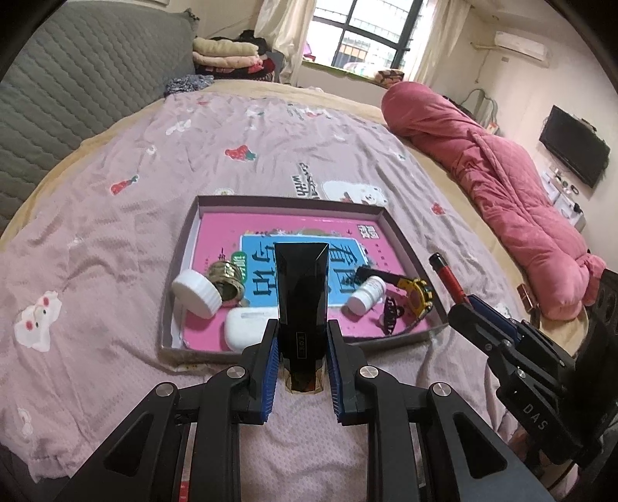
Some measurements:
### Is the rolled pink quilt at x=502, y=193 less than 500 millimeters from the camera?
No.

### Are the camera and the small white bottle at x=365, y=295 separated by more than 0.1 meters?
Yes.

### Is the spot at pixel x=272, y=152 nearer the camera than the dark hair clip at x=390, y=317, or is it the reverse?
The dark hair clip at x=390, y=317.

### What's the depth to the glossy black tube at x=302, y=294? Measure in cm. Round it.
Approximately 10 centimeters.

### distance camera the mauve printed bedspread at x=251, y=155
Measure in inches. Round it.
Approximately 19 inches.

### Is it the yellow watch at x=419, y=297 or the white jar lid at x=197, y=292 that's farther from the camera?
The yellow watch.

